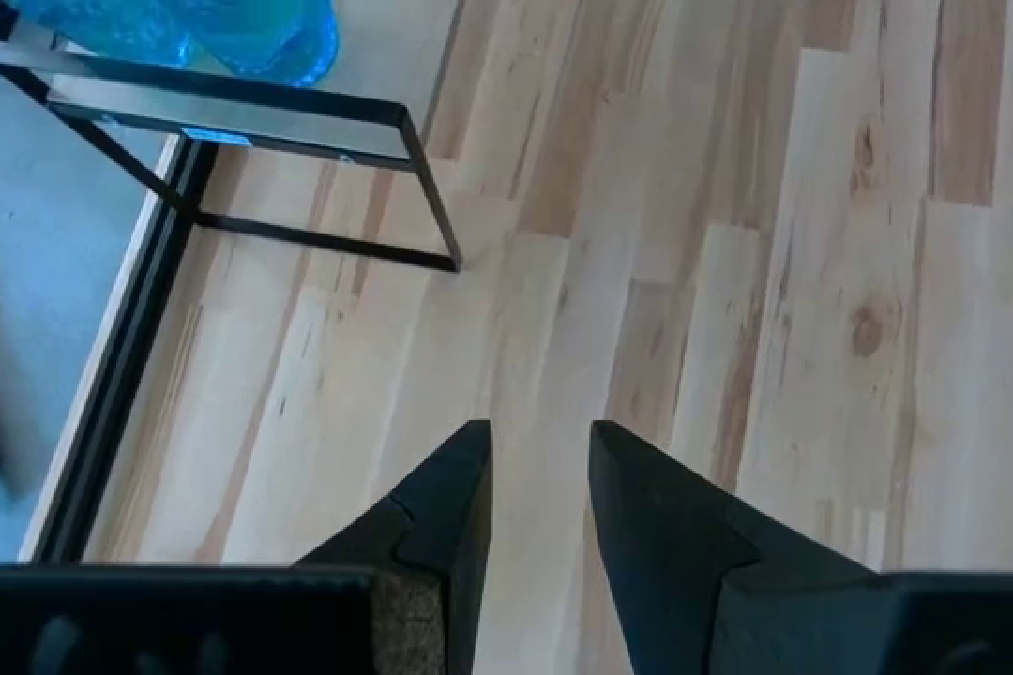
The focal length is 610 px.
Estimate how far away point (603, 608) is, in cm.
36.6
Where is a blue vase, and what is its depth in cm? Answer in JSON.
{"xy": [271, 38], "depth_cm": 25.7}
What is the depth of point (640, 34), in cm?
44.5
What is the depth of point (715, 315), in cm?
39.6
